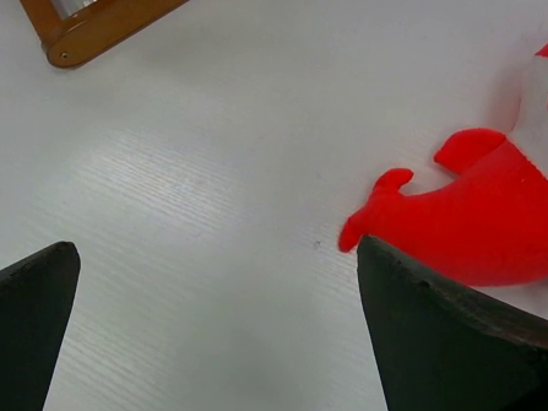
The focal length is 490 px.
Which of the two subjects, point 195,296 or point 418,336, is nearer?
point 418,336

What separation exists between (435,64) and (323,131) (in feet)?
0.296

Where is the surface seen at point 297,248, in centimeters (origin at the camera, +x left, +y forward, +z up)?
(-1.5, 32.0, -2.8)

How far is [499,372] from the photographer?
0.241ft

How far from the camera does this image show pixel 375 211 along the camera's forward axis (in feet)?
0.986

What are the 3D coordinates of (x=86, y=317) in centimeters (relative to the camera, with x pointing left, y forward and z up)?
(12.6, 31.9, -7.5)

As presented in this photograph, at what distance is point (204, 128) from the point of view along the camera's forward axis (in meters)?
0.337

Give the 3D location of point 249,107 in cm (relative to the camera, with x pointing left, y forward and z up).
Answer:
(1.8, 33.8, 6.9)

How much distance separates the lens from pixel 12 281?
4.03 inches

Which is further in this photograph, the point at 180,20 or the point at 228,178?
the point at 180,20

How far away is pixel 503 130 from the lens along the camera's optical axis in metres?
0.327

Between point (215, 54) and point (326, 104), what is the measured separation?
0.292ft

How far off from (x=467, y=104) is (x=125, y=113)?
0.236 metres

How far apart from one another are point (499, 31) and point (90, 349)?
1.150 ft

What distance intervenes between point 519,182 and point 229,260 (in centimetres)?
17.4

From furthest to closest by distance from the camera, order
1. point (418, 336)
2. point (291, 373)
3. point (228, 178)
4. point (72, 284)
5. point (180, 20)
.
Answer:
point (180, 20) → point (228, 178) → point (291, 373) → point (72, 284) → point (418, 336)

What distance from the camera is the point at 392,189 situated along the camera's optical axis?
0.304m

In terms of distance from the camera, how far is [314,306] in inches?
12.35

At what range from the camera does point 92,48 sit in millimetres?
341

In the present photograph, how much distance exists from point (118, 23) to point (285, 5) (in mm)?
121

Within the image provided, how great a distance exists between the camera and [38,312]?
4.51 inches

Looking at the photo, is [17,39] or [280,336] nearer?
[280,336]

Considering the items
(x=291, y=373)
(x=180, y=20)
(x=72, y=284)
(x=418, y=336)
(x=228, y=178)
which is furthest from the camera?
(x=180, y=20)
